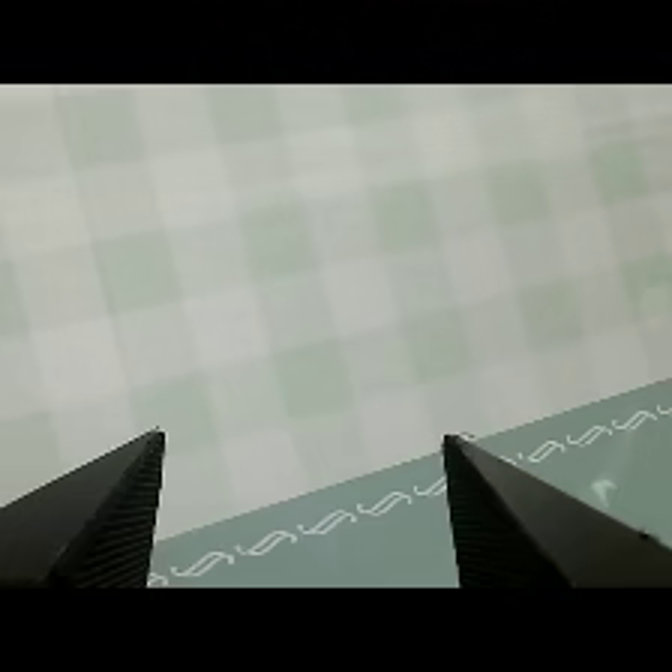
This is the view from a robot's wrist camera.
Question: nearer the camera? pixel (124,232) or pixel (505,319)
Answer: It's pixel (124,232).

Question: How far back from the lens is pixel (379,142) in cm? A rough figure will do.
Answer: About 42 cm from the camera.

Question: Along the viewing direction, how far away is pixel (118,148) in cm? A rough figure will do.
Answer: Somewhere near 38 cm.

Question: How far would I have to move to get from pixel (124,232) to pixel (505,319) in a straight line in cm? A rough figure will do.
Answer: roughly 22 cm

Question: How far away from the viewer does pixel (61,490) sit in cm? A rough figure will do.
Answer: 10 cm, roughly.

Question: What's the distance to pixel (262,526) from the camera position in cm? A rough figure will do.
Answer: 38 cm or so.

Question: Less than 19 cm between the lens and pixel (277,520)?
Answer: no

